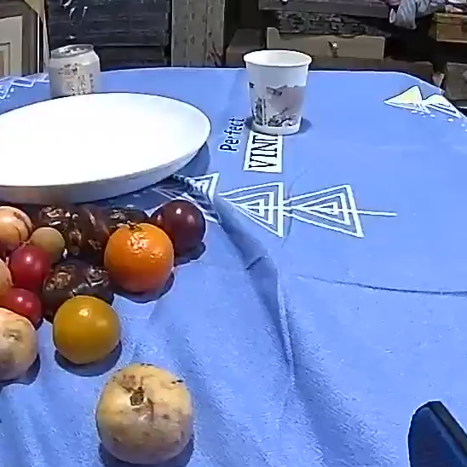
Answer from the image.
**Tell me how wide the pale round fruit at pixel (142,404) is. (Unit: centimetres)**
4.3 cm

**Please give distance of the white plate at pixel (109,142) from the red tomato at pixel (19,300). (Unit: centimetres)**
28.5 cm

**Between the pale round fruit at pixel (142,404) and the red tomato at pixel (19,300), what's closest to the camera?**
the pale round fruit

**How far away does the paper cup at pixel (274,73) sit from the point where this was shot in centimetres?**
52.4 cm

